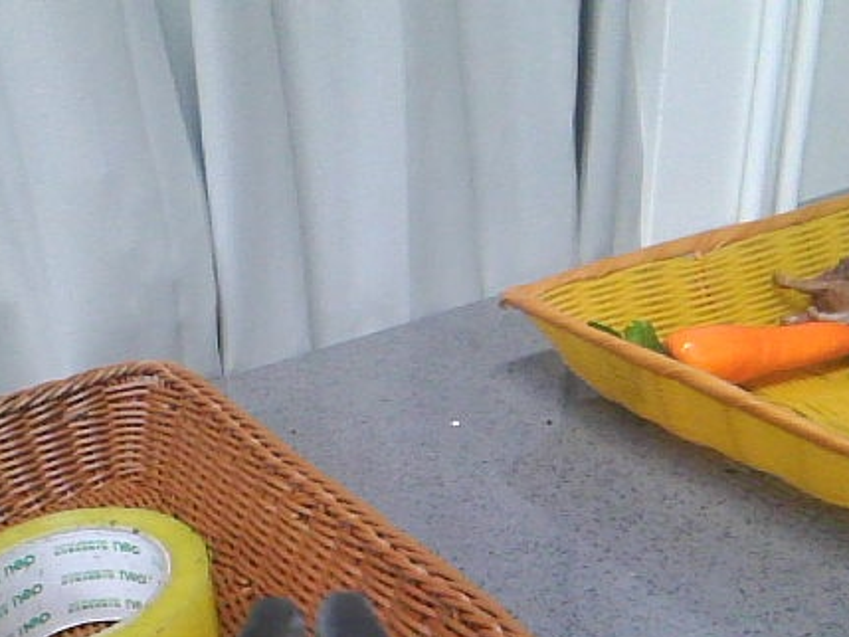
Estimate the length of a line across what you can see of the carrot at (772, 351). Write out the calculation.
True size ≈ 2.9 cm
Opposite edges: (771, 326), (773, 374)
Apparent size = √((773 − 771)² + (374 − 326)²) = 48 px
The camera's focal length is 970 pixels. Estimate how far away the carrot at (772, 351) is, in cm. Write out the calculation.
Distance = focal length × true size / apparent size = 970 × 2.9 / 48 = 58.6 cm
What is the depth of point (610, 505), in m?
0.502
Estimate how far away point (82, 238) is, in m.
0.589
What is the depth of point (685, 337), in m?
0.572
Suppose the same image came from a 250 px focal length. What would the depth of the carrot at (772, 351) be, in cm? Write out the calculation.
Distance = focal length × true size / apparent size = 250 × 2.9 / 48 = 15.1 cm
